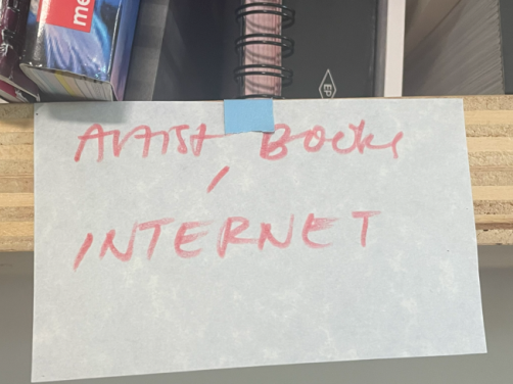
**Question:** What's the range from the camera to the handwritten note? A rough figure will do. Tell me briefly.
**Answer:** 235 mm.

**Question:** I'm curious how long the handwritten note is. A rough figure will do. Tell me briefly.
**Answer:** Best guess, 140 mm.

